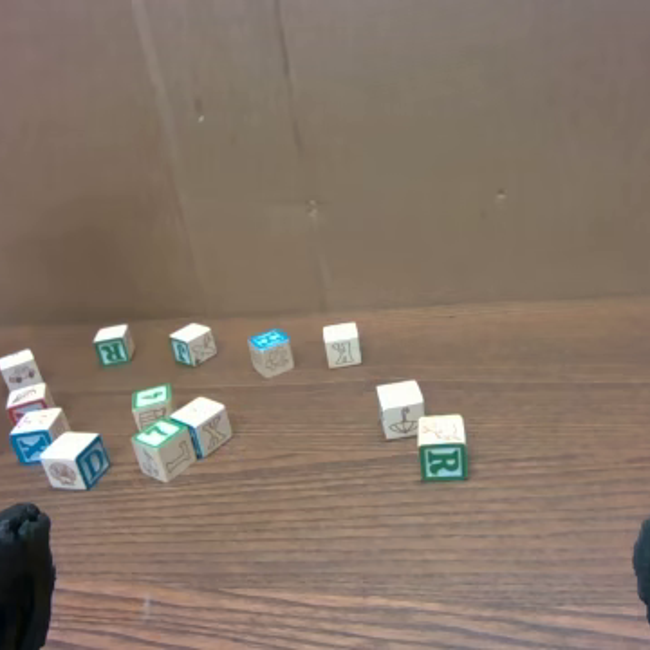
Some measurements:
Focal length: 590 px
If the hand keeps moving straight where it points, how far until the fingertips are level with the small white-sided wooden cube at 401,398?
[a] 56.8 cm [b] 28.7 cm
b
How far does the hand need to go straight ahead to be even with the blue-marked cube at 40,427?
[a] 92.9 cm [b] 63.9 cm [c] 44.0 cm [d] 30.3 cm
d
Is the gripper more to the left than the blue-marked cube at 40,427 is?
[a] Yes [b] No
b
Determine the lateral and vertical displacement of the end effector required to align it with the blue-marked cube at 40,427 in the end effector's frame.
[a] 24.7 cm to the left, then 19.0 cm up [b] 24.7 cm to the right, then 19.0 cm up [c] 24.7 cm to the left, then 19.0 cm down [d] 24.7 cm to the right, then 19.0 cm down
c
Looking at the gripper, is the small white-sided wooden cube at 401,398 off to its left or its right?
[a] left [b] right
b
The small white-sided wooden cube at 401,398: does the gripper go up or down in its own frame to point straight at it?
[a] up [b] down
b
